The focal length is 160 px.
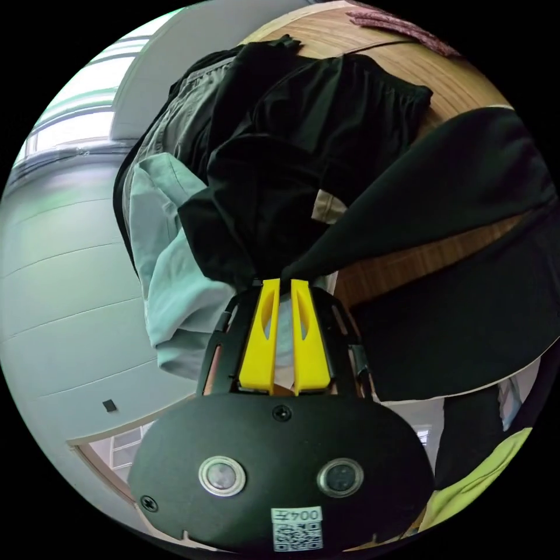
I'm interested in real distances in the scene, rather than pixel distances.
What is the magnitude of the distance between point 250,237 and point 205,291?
4.26 inches

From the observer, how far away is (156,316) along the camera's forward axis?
23.5 cm

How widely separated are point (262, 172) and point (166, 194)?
18.9 centimetres

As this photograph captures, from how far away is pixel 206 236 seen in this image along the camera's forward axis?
22.8cm

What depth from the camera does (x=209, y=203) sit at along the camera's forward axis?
21.4cm

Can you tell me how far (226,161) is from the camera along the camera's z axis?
189mm

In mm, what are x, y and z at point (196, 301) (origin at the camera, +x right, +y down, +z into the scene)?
(-129, 25, 231)

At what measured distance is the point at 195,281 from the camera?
0.24 meters

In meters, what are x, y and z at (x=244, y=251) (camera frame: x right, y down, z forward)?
(-0.059, -0.054, 0.252)

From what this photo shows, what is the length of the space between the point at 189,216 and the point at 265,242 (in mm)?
127

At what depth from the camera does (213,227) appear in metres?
0.23

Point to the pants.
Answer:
[431, 192]

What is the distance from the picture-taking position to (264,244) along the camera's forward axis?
9.72 inches

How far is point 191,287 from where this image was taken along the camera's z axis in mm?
234
